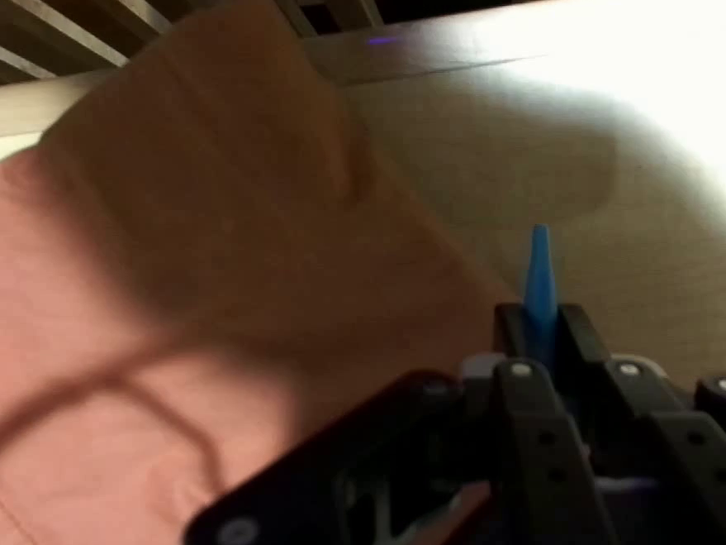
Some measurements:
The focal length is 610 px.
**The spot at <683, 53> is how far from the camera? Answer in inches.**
about 8.8 in

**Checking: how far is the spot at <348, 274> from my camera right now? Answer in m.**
about 0.232 m

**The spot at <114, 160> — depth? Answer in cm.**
about 23.0 cm

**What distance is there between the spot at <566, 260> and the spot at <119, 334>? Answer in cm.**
about 17.6 cm

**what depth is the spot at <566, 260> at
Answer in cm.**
about 24.0 cm

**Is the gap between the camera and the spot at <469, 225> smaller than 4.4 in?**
no

